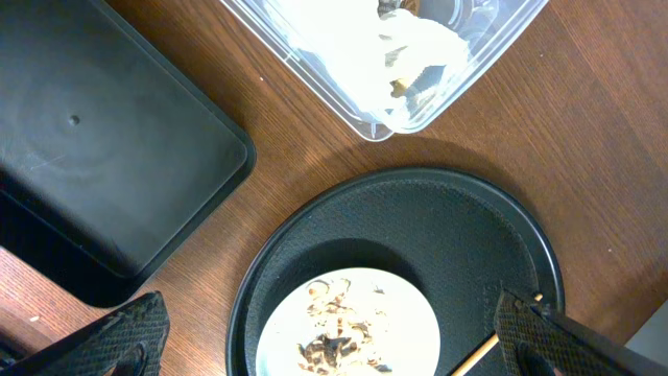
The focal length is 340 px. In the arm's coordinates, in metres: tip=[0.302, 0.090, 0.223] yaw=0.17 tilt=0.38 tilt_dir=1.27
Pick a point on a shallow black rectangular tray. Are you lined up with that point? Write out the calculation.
Shallow black rectangular tray: at (126, 155)
Going straight down, the gripper lands at: (291, 195)
Offset right in the picture: about -0.142 m
Offset up in the picture: about 0.038 m
Picture right, in the arm's axes = (cos(yaw), sin(yaw)) = (cos(0.17), sin(0.17)) = (0.986, 0.169)
Picture up, in the arm's axes = (-sin(yaw), cos(yaw)) = (-0.169, 0.986)
Move = offset right * picture right + offset up * picture up = -0.142 * (0.986, 0.169) + 0.038 * (-0.169, 0.986) = (-0.146, 0.013) m
New position = tip + move = (0.302, 0.090) + (-0.146, 0.013) = (0.156, 0.103) m
Distance to move = sqrt((-0.146)^2 + 0.013^2) = 0.147 m
Lined up (within 0.02 m)? 0.147 >= 0.02, so no
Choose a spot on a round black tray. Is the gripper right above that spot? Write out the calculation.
Round black tray: at (423, 224)
Going straight down, the gripper lands at: (291, 195)
Offset right in the picture: about 0.134 m
Offset up in the picture: about -0.031 m
Picture right, in the arm's axes = (cos(yaw), sin(yaw)) = (cos(0.17), sin(0.17)) = (0.986, 0.169)
Picture up, in the arm's axes = (-sin(yaw), cos(yaw)) = (-0.169, 0.986)
Move = offset right * picture right + offset up * picture up = 0.134 * (0.986, 0.169) + (-0.031) * (-0.169, 0.986) = (0.137, -0.008) m
New position = tip + move = (0.302, 0.090) + (0.137, -0.008) = (0.439, 0.082) m
Distance to move = sqrt(0.137^2 + (-0.008)^2) = 0.137 m
Lined up (within 0.02 m)? 0.137 >= 0.02, so no
